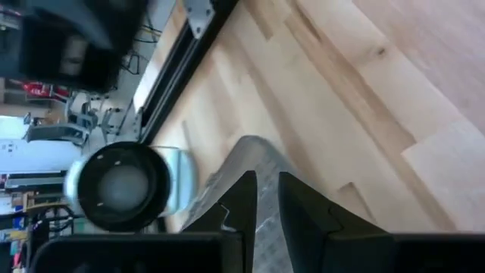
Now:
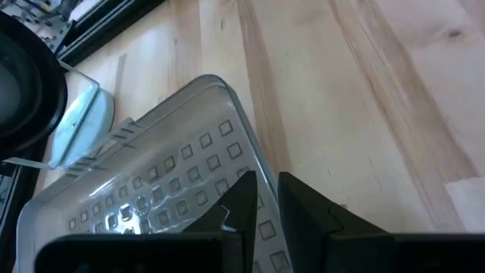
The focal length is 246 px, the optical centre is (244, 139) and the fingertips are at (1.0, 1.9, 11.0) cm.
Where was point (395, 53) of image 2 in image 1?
[351, 74]
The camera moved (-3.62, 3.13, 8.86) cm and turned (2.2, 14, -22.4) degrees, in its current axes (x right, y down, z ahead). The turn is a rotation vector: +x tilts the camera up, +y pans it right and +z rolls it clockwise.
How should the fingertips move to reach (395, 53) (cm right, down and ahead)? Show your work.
Match in image 1: (351, 74)
Lens distortion: small
With the camera's turn undone = (351, 74) rotated by (-2.2, -14, 22.4) degrees = (299, 119)
Shift in x = 299 - 395 = -96 px
Pixels from centre = 299 - 244 = 55 px
Depth = (focal length · move right - pixels from centre · move ahead) / shift = (246 · (-3.62) - 55 · 8.86) / (-96) = (-890.52 - 487.3) / (-96) = -1377.82 / (-96) = 14.4 cm
Right of the camera ≈ 9.0 cm
Down from the camera ≈ -5.1 cm
From the fingertips = (right, down, depth) - fingertips = (9.0, -5.1, 14.4) - (1.0, 1.9, 11.0) = (8.0, -7.0, 3.4) cm
Between the fingers? no
